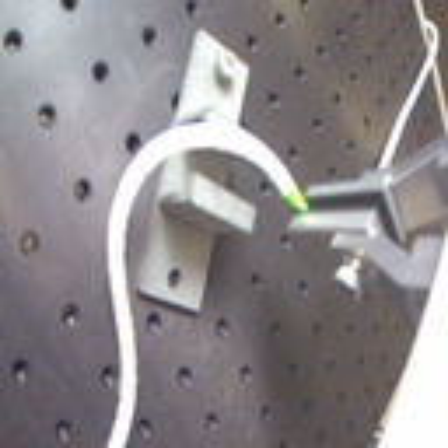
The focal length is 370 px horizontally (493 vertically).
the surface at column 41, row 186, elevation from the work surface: 0 inches
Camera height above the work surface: 5 inches
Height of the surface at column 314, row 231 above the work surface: 2 inches
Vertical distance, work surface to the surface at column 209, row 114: 1 inch
